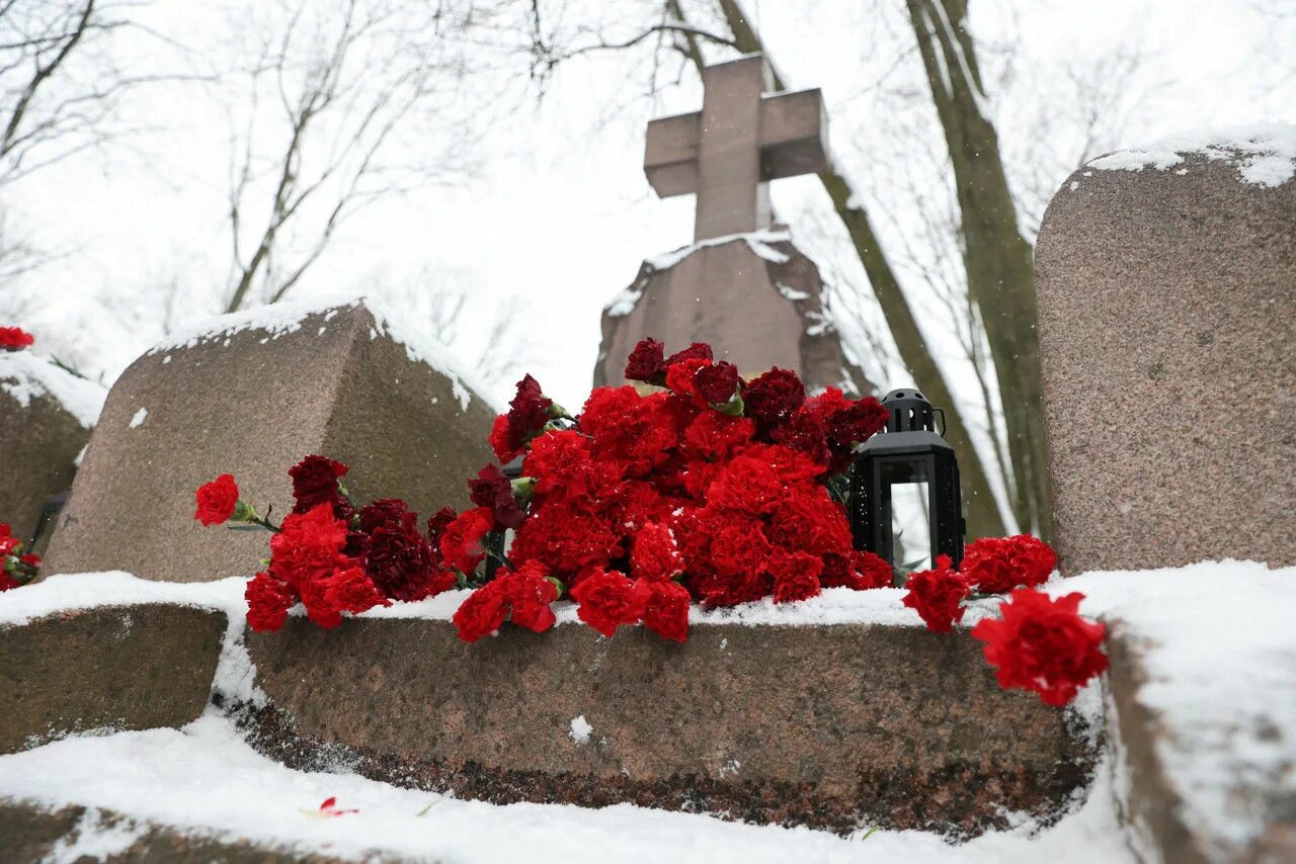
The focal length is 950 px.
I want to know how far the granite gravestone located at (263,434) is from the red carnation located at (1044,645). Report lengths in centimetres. 89.5 cm.
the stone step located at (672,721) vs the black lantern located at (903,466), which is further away The black lantern.
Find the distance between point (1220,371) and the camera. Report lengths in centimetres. 75.3 cm.
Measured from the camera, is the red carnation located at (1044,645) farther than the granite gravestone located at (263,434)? Nope.
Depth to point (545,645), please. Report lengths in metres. 0.767 m.
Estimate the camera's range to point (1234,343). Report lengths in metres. 0.753 m.
